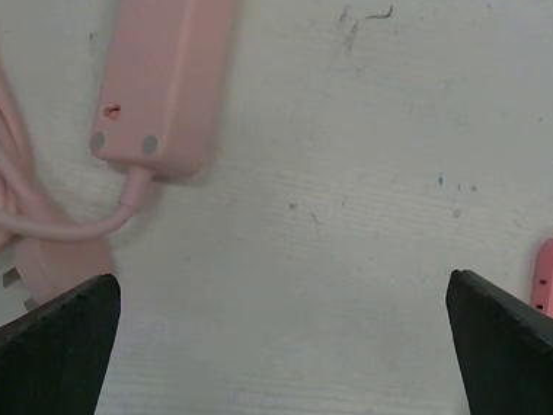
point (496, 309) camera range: 111 mm.
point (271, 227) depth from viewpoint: 274 mm.
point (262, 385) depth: 270 mm.
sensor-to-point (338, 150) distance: 280 mm.
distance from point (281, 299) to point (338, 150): 77 mm.
